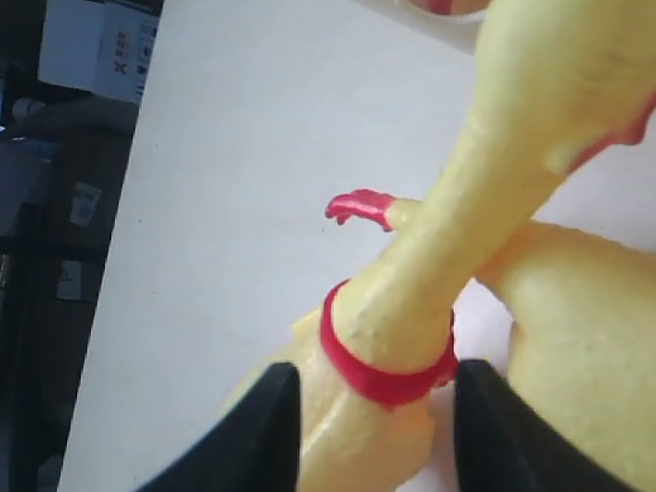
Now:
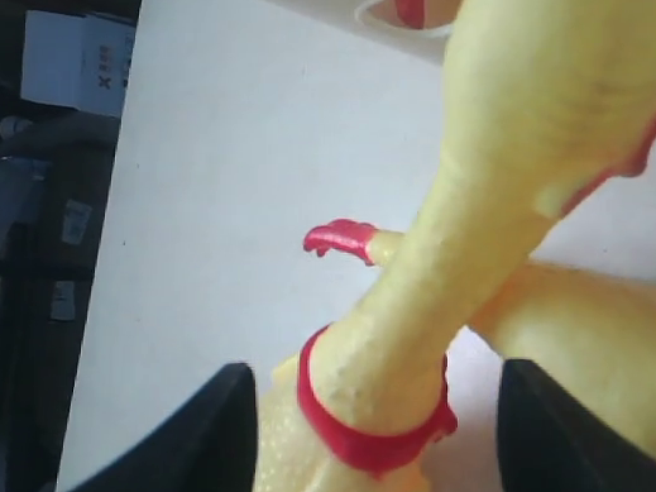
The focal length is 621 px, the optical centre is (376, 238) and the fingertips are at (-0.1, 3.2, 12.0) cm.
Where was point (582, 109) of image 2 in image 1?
[592, 78]
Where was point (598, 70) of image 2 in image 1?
[609, 44]
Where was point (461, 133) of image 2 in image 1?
[488, 96]
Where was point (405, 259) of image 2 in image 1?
[426, 212]
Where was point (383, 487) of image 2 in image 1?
[394, 418]
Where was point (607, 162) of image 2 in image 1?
[611, 127]
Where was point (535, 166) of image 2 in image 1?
[549, 126]
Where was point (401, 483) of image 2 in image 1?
[409, 418]
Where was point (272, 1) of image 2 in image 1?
out of view
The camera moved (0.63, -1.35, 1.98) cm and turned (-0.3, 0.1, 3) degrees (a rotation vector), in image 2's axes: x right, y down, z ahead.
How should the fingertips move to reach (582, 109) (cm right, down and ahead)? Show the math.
Same point in image 1: (592, 78)
Lens distortion: small
With the camera's turn undone = (592, 78) rotated by (0.3, -0.1, -3) degrees = (582, 64)
Shift in y = 64 − 109 = -45 px
Pixels from centre = 64 − 238 = -174 px
Depth = (focal length × move down − pixels from centre × move ahead) ÷ shift = (621 × (-1.35) − (-174) × 1.98) ÷ (-45) = (-838.35 − (-344.52)) ÷ (-45) = -493.83 ÷ (-45) = 11.0 cm
Right of the camera = (x − centre x) × depth ÷ focal length = (582 − 376) × 11.0 ÷ 621 = 3.6 cm
Down from the camera = (y − centre y) × depth ÷ focal length = (109 − 238) × 11.0 ÷ 621 = -2.3 cm
From the fingertips = (right, down, depth) − fingertips = (3.6, -2.3, 11.0) − (-0.1, 3.2, 12.0) = (3.7, -5.5, -1.0) cm
Between the fingers? no
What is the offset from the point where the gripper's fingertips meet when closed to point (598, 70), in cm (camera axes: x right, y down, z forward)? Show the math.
Same point in image 1: (609, 44)
Lens distortion: small
With the camera's turn undone = (609, 44) rotated by (0.3, -0.1, -3) degrees = (598, 29)
Shift in y = 29 − 70 = -41 px
Pixels from centre = 29 − 238 = -209 px
Depth = (focal length × move down − pixels from centre × move ahead) ÷ shift = (621 × (-1.35) − (-209) × 1.98) ÷ (-41) = (-838.35 − (-413.82)) ÷ (-41) = -424.53 ÷ (-41) = 10.4 cm
Right of the camera = (x − centre x) × depth ÷ focal length = (598 − 376) × 10.4 ÷ 621 = 3.7 cm
Down from the camera = (y − centre y) × depth ÷ focal length = (70 − 238) × 10.4 ÷ 621 = -2.8 cm
From the fingertips = (right, down, depth) − fingertips = (3.7, -2.8, 10.4) − (-0.1, 3.2, 12.0) = (3.8, -6.0, -1.6) cm
Between the fingers? no
